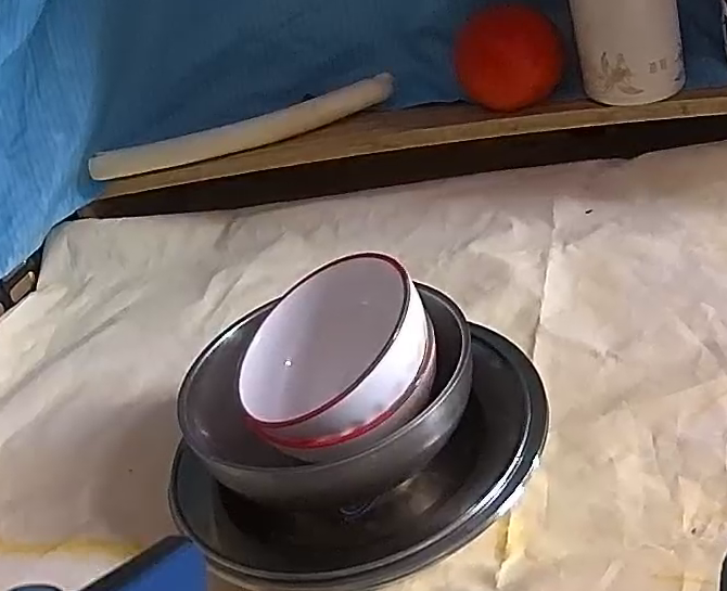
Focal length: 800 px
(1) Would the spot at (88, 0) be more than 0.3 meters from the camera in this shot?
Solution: Yep.
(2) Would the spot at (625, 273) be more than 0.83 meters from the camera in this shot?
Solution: Nope.
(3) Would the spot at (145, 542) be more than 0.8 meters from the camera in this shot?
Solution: Nope.
